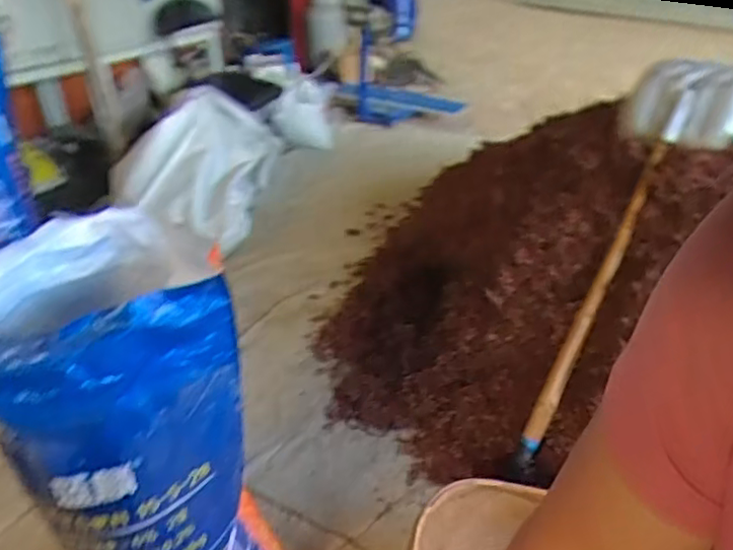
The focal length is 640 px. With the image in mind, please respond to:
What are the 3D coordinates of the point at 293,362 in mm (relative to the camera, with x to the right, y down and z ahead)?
(-211, 255, 1868)

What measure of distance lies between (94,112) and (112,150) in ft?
0.646

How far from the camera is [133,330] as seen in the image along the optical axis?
0.787m

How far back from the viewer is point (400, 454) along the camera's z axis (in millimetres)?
1612

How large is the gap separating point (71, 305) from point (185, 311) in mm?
297

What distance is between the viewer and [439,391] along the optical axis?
166.6 centimetres

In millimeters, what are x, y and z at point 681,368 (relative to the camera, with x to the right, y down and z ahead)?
(122, 36, 242)

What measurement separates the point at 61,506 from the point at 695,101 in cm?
155.5

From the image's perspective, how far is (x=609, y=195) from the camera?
1592 mm

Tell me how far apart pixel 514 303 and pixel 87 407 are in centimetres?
107.1

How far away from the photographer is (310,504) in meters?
1.466

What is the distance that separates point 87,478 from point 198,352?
202mm

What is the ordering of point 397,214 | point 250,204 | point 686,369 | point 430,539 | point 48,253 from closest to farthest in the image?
point 686,369
point 48,253
point 430,539
point 250,204
point 397,214

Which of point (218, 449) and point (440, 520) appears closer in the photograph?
point (218, 449)

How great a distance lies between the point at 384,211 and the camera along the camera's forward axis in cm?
258.3

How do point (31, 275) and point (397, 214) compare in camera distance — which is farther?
point (397, 214)

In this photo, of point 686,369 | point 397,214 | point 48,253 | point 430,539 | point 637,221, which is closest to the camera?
point 686,369

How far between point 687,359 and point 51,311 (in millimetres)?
988

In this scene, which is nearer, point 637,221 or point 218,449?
point 218,449

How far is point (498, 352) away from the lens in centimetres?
162.0

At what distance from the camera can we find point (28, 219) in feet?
6.656

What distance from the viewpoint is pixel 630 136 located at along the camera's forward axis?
1556 mm

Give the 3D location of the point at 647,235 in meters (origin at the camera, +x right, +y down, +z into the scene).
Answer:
(0.644, -0.089, 1.434)
